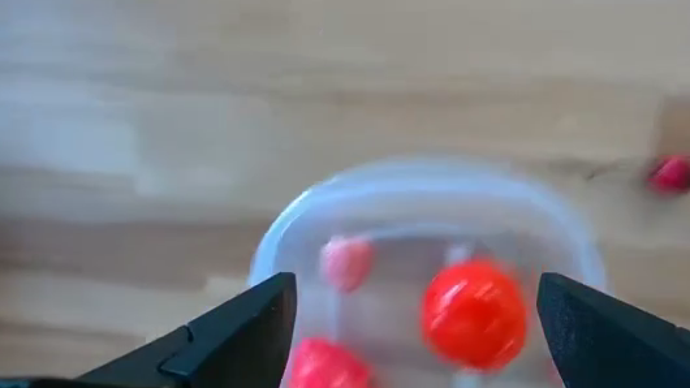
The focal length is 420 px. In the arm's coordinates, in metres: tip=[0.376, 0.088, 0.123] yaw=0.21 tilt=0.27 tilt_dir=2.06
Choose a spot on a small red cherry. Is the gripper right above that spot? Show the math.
Small red cherry: pixel (676, 176)
Spot straight below the gripper: (425, 232)
Gap right in the picture ~ 0.138 m
Gap up in the picture ~ 0.032 m
Picture right, in the arm's axes = (cos(yaw), sin(yaw)) = (cos(0.21), sin(0.21)) = (0.978, 0.208)
Picture up, in the arm's axes = (-sin(yaw), cos(yaw)) = (-0.208, 0.978)
Move = gap right * picture right + gap up * picture up = 0.138 * (0.978, 0.208) + 0.032 * (-0.208, 0.978) = (0.128, 0.060) m
New position = tip + move = (0.376, 0.088) + (0.128, 0.060) = (0.504, 0.148) m
Distance to move = sqrt(0.128**2 + 0.060**2) = 0.141 m
Lined up (within 0.02 m)? 0.141 >= 0.02, so no
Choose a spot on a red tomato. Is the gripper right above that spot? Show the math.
Red tomato: pixel (473, 310)
Spot straight below the gripper: (425, 232)
Gap right in the picture ~ 0.024 m
Gap up in the picture ~ -0.034 m
Picture right, in the arm's axes = (cos(yaw), sin(yaw)) = (cos(0.21), sin(0.21)) = (0.978, 0.208)
Picture up, in the arm's axes = (-sin(yaw), cos(yaw)) = (-0.208, 0.978)
Move = gap right * picture right + gap up * picture up = 0.024 * (0.978, 0.208) + (-0.034) * (-0.208, 0.978) = (0.031, -0.028) m
New position = tip + move = (0.376, 0.088) + (0.031, -0.028) = (0.407, 0.060) m
Distance to move = sqrt(0.031**2 + (-0.028)**2) = 0.042 m
Lined up (within 0.02 m)? 0.042 >= 0.02, so no
